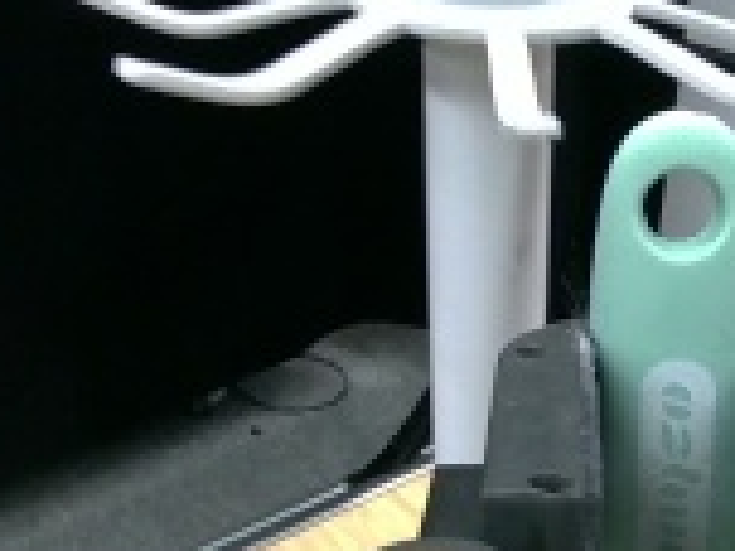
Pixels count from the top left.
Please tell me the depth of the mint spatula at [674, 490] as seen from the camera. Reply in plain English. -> In camera coordinates, the mint spatula at [674, 490] has a depth of 0.10 m.
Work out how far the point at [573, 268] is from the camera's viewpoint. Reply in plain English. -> The image puts the point at [573, 268] at a depth of 1.61 m.
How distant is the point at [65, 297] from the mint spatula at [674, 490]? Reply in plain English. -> The vector from the mint spatula at [674, 490] to the point at [65, 297] has a length of 1.46 m.
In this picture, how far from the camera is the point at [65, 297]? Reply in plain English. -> From where the picture was taken, the point at [65, 297] is about 1.50 m away.
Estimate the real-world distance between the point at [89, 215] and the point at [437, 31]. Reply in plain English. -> In the real scene, the point at [89, 215] and the point at [437, 31] are separated by 1.39 m, point to point.
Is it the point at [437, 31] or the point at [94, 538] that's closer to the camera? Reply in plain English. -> Between the point at [94, 538] and the point at [437, 31], the nearer to the camera turns out to be the point at [437, 31].
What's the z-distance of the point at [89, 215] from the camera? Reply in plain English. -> Looking through the camera, the point at [89, 215] is about 1.48 m away.
